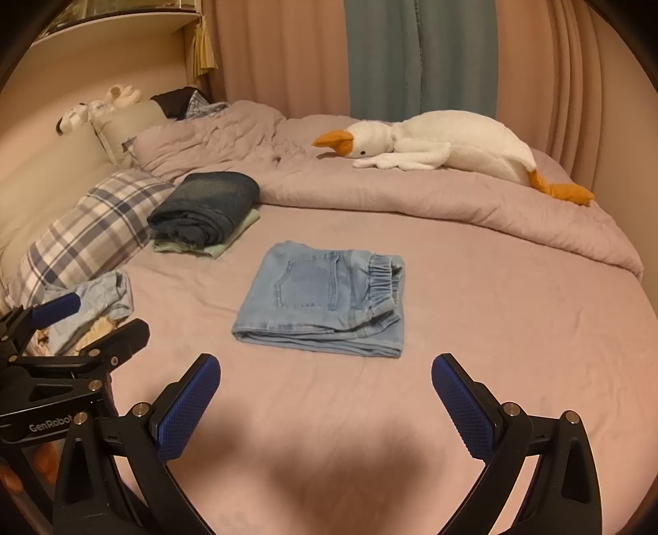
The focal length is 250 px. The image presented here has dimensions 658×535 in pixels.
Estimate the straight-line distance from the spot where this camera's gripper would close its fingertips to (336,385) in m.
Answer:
0.168

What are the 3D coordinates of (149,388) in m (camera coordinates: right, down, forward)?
(-0.253, 0.152, 0.266)

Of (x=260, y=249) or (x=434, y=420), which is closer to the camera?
(x=434, y=420)

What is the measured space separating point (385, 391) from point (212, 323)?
26.5 centimetres

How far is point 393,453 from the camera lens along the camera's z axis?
0.684ft

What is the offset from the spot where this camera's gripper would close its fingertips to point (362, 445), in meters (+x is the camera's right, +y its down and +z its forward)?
(0.032, 0.133, 0.090)

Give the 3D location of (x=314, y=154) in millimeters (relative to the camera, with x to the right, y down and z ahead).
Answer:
(-50, -411, 758)

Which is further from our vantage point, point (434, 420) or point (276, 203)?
point (276, 203)

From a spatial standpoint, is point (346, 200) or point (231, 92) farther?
point (231, 92)

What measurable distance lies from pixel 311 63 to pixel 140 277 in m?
1.269

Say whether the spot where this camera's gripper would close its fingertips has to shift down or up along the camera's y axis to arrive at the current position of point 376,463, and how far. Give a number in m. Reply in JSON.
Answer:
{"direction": "down", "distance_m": 0.147}

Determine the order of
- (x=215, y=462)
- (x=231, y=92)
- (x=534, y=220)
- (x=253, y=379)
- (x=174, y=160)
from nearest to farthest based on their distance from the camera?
(x=215, y=462)
(x=253, y=379)
(x=534, y=220)
(x=174, y=160)
(x=231, y=92)

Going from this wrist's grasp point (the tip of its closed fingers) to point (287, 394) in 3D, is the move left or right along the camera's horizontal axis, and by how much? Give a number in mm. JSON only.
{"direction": "left", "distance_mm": 50}

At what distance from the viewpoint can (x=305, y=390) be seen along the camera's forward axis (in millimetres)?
272

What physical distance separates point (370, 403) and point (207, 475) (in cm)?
20.4

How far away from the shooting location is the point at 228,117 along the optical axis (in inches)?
35.69

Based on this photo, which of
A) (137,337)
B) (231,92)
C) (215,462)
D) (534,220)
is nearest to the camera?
(137,337)

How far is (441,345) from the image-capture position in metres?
0.302

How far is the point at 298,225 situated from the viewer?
21.46 inches

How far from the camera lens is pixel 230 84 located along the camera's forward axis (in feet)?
3.522

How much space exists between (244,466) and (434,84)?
1.426m

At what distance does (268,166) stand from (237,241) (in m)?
0.270

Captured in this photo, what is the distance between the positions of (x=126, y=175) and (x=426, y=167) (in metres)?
0.880

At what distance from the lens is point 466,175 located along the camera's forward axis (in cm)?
54.9

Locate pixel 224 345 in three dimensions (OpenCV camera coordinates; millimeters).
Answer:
(-147, 90, 324)

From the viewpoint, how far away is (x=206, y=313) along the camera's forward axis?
368mm

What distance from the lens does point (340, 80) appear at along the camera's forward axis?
1.005 m
